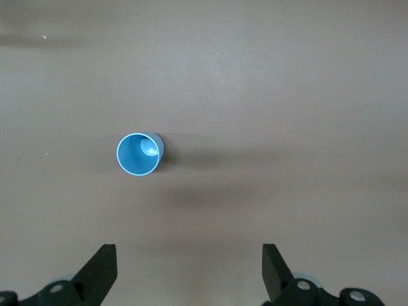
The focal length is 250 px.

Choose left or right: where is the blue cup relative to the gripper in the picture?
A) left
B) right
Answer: A
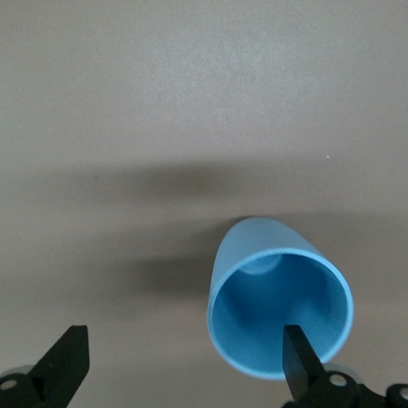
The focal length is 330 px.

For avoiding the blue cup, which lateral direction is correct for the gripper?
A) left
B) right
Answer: A
